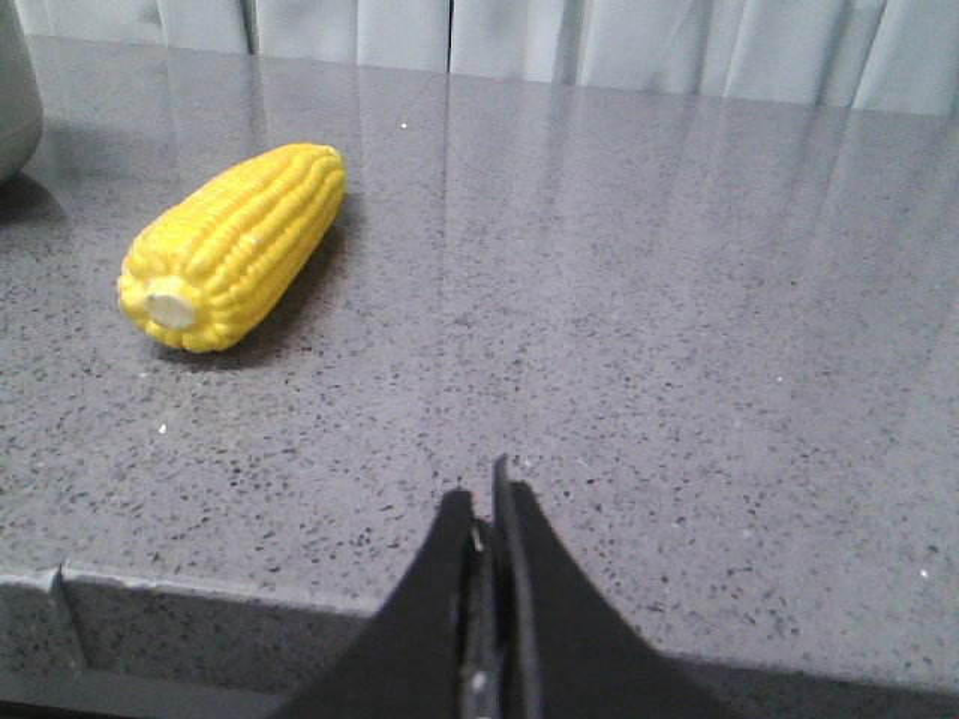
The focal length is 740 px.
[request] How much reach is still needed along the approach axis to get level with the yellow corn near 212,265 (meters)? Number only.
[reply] 0.149
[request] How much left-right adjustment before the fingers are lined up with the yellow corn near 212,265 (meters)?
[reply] 0.095 left
